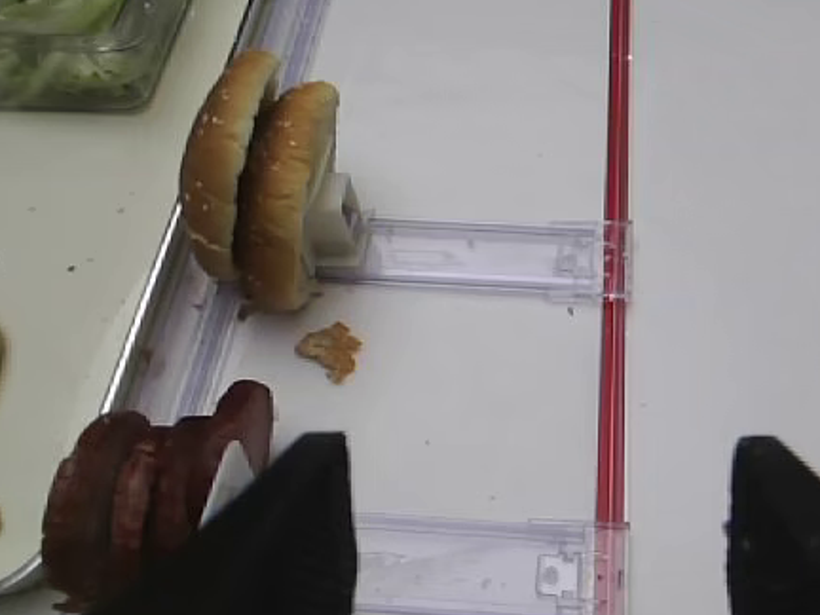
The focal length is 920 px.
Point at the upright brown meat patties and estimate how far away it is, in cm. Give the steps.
Position in the image: (145, 481)
Edges: (42, 550), (269, 391)
Size in pixels = √((269 − 42)² + (550 − 391)²) = 277 px
Physical size ≈ 8.4 cm
Distance = focal length × physical size / size in pixels = 920 × 8.4 / 277 = 27.9 cm
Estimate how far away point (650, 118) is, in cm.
45.0
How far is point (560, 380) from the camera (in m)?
0.369
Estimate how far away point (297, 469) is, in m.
0.102
